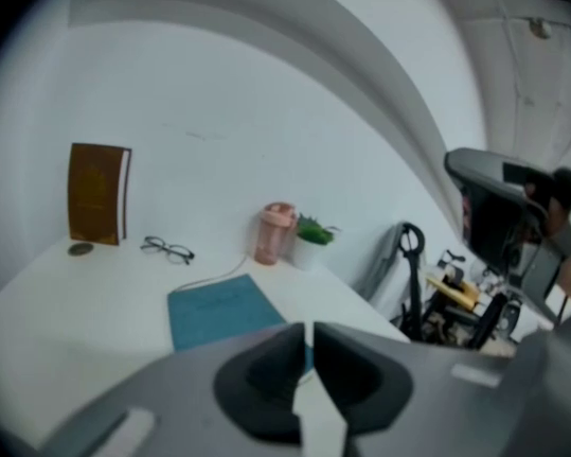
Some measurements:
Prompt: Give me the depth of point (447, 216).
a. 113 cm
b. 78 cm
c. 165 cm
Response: a

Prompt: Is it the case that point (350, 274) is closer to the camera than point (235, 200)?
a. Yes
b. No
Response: b

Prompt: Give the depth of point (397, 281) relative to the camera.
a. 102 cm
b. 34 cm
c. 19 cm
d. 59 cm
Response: a

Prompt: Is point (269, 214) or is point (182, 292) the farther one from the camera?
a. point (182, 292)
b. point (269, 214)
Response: b

